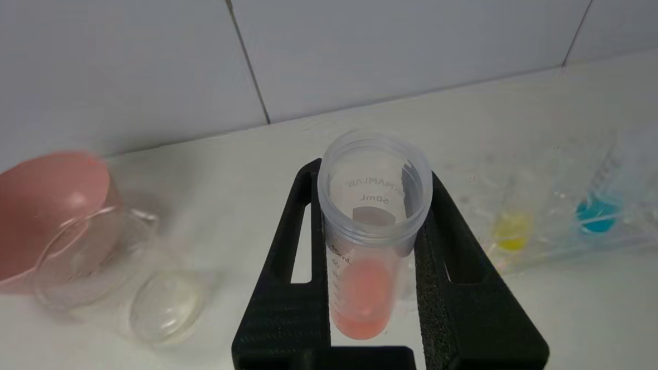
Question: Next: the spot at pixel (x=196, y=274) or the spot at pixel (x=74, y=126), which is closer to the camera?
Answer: The spot at pixel (x=196, y=274), it seems.

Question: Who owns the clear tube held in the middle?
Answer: Can't tell from the photo.

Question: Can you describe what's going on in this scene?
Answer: A black gripper is holding a clear plastic tube with some reddish contents over a pale surface beside a tiled wall. To the left are a pink container and some clear cup-like vessels. To the right, a blurry clear rack or holder shows a spot of yellow and a spot of blue.

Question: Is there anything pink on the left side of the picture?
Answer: Yes, there is a rounded pink container at the left edge.

